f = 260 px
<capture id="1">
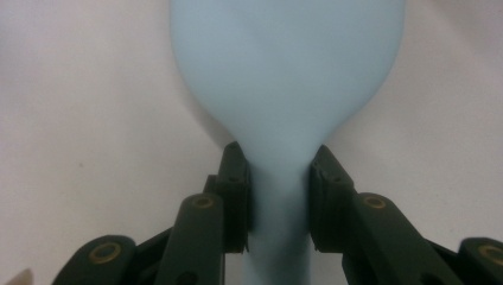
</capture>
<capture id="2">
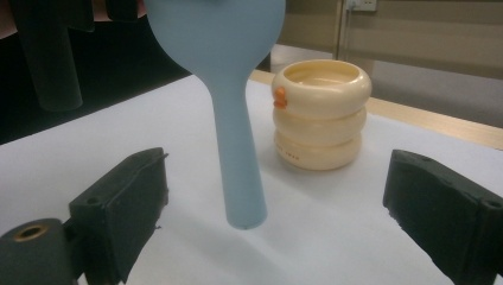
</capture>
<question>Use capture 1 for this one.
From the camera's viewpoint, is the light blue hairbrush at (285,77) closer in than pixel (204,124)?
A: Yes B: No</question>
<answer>A</answer>
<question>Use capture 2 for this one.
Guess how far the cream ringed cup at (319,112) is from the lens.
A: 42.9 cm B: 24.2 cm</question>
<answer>B</answer>
